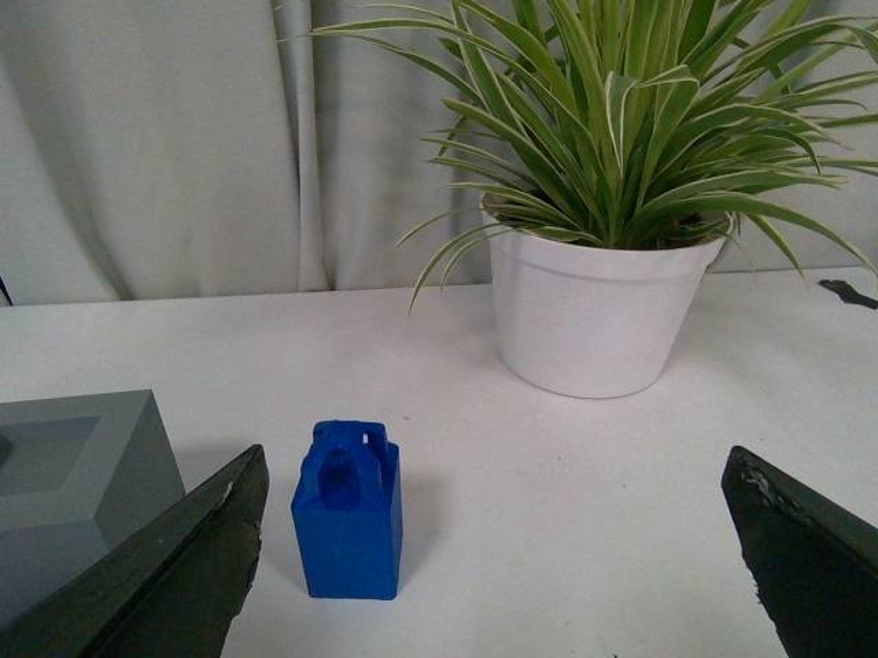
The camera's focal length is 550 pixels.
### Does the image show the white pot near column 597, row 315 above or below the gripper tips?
Above.

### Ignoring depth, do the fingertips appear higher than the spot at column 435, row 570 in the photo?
Yes.

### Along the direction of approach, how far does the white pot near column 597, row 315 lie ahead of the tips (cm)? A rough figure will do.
Approx. 26 cm.

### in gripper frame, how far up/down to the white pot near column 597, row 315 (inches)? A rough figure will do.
4 in down.

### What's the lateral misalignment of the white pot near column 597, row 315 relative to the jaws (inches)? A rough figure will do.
4 in right.

